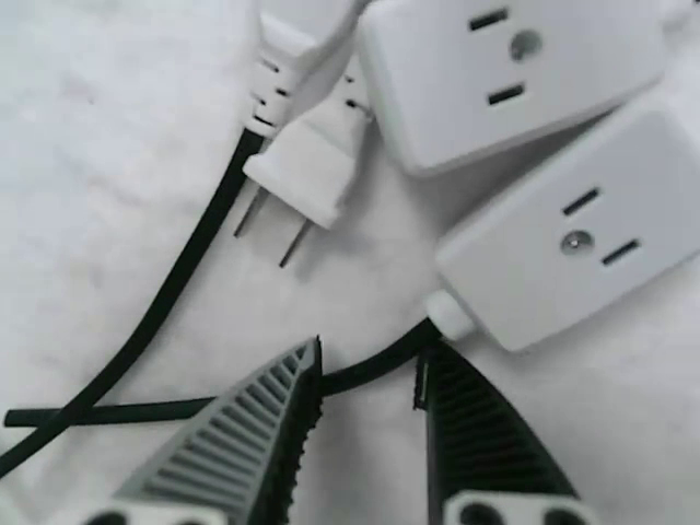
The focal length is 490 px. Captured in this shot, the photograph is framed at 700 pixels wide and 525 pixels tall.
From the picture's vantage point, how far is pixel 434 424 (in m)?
0.099

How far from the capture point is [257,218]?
0.122 m

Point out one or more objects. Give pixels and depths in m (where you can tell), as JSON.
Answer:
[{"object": "loose white two-prong plug", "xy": [304, 181], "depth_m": 0.105}, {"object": "black cord", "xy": [159, 312]}]

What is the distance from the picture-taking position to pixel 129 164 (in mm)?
124

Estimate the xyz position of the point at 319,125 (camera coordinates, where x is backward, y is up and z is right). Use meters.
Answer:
(-0.103, 0.029, -0.006)

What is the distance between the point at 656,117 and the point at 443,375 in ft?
0.213

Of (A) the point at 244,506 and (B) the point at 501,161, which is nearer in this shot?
(A) the point at 244,506

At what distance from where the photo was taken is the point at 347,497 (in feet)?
0.456

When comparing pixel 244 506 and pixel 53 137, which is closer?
pixel 244 506

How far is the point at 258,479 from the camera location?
0.085m

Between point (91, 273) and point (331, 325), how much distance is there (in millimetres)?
67

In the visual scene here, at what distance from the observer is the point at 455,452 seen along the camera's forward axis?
0.091m

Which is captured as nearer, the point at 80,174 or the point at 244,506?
the point at 244,506

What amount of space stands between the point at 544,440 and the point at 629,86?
0.085 m

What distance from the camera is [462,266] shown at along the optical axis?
98mm

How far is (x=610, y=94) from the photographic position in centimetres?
8.7

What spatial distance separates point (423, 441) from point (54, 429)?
10.4 centimetres

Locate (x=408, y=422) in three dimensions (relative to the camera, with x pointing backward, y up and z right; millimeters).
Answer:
(-130, -42, 15)
